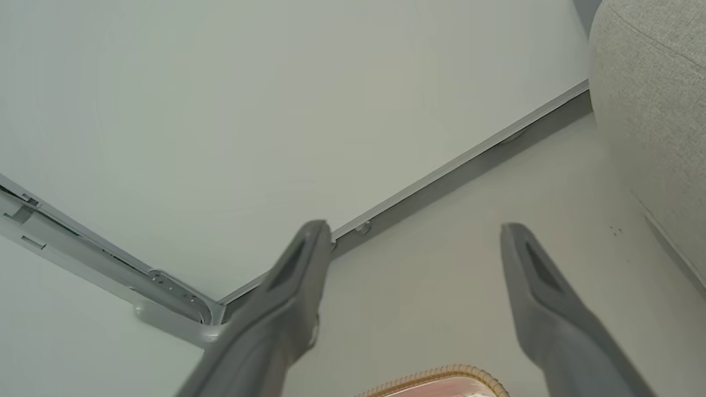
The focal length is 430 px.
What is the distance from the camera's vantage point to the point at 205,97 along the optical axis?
27.87 inches

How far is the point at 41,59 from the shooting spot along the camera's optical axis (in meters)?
0.669

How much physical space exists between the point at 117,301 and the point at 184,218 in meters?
0.187

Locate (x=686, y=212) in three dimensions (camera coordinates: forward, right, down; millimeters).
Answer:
(289, 247, 11)

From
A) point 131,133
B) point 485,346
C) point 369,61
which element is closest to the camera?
point 485,346

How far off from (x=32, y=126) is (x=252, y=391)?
85.3cm

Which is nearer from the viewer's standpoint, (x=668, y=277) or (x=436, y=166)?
(x=668, y=277)

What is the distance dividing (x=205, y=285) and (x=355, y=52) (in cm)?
62.5

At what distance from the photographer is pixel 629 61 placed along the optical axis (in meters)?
0.315

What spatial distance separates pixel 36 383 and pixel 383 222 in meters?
0.632

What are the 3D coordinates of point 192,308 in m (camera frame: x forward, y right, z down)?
(0.980, -0.350, 0.244)

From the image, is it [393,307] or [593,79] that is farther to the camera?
[393,307]

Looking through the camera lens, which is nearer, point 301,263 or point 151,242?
point 301,263

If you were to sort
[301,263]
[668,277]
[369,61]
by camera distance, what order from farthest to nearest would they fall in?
[369,61] → [668,277] → [301,263]

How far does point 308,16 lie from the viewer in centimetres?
62.7

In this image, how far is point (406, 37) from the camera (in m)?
0.642

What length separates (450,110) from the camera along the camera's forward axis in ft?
2.342

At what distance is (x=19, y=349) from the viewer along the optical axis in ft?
2.158

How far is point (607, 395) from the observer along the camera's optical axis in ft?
0.200

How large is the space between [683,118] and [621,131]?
102mm

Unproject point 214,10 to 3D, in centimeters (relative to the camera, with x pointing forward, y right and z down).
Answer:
(62.4, -19.5, -26.6)

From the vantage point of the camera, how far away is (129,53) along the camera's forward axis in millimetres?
663

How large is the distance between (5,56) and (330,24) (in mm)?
480
